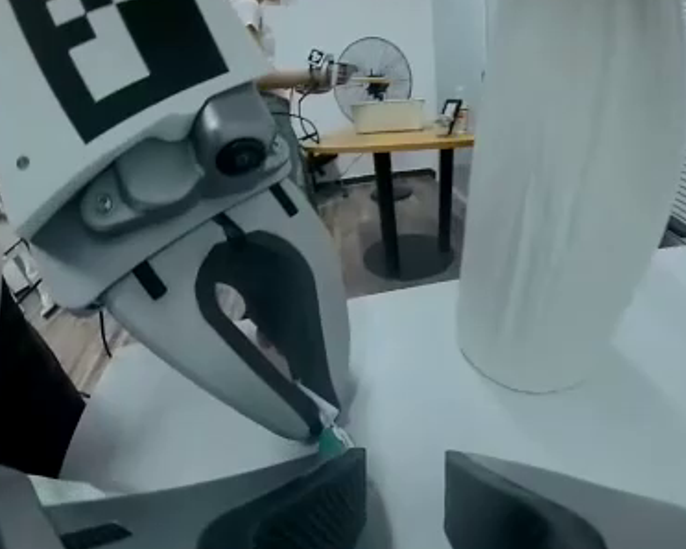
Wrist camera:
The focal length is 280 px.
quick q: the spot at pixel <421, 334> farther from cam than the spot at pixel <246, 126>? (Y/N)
Y

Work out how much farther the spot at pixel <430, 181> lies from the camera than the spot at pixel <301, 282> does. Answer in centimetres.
Looks like 254.7 cm.

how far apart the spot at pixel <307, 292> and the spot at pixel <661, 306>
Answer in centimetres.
26.0 cm

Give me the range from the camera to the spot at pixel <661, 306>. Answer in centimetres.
Its depth is about 12.9 cm.

